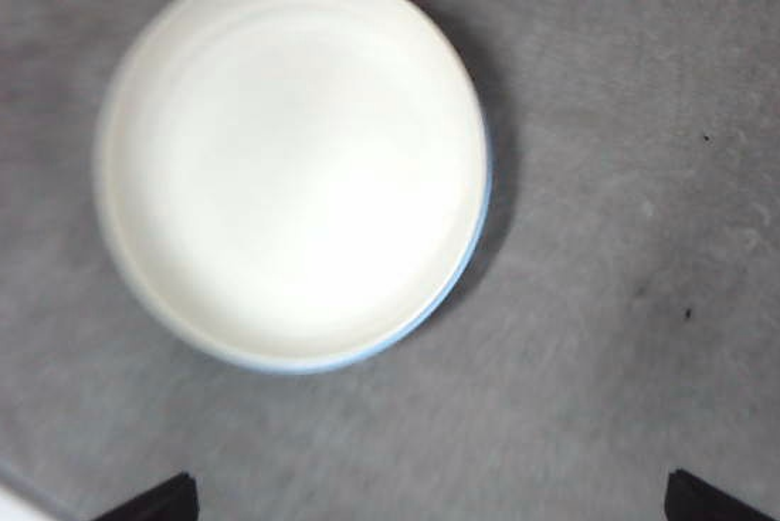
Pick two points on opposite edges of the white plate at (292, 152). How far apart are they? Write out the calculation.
True size ≈ 21.3 cm
Opposite edges: (97, 185), (488, 185)
Apparent size = 488 − 97 = 391 px
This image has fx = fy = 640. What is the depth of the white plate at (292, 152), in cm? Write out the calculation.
Depth = focal length × true size / apparent size = 640 × 21.3 / 391 = 34.9 cm
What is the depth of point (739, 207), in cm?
30.9
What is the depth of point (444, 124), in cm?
32.1
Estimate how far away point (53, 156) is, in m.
0.39
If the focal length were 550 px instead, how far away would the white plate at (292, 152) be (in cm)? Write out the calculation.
Depth = focal length × true size / apparent size = 550 × 21.3 / 391 = 30.0 cm
